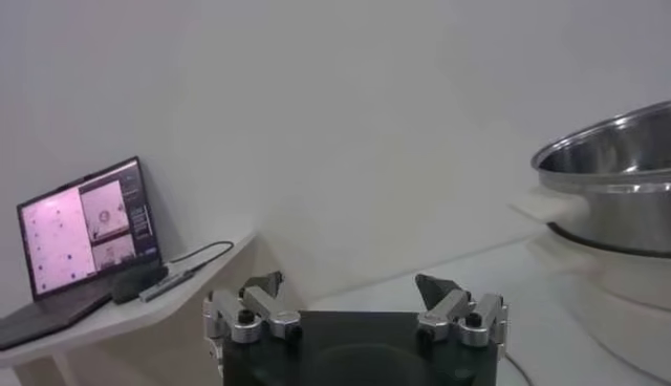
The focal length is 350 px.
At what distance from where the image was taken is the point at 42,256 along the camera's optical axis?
0.880 meters

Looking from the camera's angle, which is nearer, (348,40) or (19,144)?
(348,40)

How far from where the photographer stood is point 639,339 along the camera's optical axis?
330mm

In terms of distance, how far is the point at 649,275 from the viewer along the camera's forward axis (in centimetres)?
29.2

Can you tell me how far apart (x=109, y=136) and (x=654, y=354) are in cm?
105.1

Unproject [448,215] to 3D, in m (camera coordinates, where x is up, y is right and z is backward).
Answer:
(-0.044, 0.234, -0.725)

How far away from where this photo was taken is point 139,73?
0.797 metres

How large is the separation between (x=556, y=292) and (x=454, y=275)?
18.6 centimetres

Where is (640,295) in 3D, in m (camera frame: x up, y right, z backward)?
(-0.091, 0.275, -0.310)

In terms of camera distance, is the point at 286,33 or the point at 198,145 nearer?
the point at 286,33

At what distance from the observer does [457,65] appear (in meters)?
0.661

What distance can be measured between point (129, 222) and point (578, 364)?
35.36 inches

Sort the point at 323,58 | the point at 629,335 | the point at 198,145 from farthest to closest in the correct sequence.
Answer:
the point at 198,145 → the point at 323,58 → the point at 629,335

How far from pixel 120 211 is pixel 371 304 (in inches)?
25.24

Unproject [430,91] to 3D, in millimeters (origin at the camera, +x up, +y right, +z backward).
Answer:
(203, 185, -681)

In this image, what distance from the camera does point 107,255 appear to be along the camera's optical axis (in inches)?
32.77

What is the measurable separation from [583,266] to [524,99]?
16.38 inches

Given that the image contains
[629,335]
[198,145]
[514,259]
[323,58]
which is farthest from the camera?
[198,145]

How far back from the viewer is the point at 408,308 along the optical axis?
62.5 cm

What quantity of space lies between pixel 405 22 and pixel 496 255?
1.595ft

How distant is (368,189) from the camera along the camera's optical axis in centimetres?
74.6

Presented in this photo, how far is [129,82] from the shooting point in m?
0.807

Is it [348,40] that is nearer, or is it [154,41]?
[348,40]
